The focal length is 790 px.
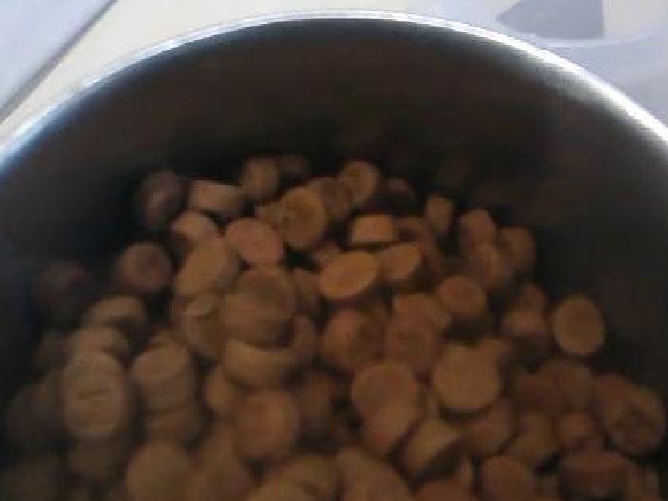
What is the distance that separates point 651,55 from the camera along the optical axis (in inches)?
5.70

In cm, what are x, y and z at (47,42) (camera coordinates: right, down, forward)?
(-16.5, -12.0, 45.4)

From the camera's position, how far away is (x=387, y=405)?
0.089 meters

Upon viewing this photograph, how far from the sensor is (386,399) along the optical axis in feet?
0.296

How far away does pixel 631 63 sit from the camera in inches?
5.72

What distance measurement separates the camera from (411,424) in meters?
0.085

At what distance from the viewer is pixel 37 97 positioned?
46.3 cm

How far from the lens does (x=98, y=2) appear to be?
1.525 feet

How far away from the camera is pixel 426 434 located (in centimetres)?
8.3

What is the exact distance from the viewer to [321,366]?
0.323 feet
